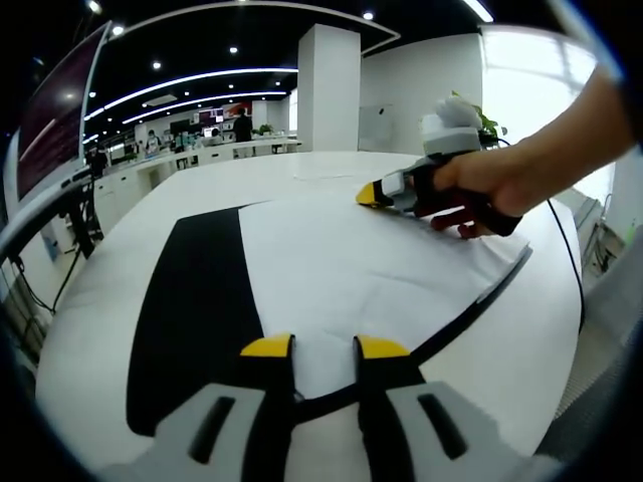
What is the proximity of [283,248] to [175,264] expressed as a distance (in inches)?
4.86

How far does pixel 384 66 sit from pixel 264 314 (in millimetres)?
4020

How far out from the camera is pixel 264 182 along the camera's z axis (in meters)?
0.468

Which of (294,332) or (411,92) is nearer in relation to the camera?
(294,332)

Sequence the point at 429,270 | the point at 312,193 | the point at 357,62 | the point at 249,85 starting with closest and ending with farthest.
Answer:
the point at 429,270 → the point at 312,193 → the point at 357,62 → the point at 249,85

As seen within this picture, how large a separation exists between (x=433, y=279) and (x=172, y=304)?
22.3 centimetres

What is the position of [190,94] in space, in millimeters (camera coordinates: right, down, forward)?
(-3803, -4173, 4042)

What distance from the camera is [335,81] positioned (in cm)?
226.6

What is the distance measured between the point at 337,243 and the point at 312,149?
8.917ft

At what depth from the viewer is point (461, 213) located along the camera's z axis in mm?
215

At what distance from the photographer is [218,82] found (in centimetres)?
410.1

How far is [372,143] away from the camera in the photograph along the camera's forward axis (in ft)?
10.676

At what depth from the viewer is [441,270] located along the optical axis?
0.561ft

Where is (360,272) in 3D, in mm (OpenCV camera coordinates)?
(31, 27, 177)

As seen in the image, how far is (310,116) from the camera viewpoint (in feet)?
8.086

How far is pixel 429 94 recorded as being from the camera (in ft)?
6.847

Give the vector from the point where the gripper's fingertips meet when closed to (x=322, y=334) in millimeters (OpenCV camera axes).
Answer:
(-5, 1, 9)

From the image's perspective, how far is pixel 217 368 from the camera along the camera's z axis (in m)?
0.098

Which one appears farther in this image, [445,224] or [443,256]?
[445,224]

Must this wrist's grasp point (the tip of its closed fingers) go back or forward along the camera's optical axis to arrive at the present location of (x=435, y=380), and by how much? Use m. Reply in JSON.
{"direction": "back", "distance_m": 0.024}

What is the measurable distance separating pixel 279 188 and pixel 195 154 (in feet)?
6.832

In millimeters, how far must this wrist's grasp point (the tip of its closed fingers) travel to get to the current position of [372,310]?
40

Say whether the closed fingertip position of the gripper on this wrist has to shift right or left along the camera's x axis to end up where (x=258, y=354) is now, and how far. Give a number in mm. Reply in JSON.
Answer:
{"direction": "left", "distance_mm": 31}

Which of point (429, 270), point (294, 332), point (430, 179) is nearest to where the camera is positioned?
point (294, 332)

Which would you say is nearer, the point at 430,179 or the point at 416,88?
the point at 430,179

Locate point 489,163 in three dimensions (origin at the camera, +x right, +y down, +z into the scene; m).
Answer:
(0.144, -0.068, 0.133)

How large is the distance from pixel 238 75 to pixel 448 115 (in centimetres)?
622.3
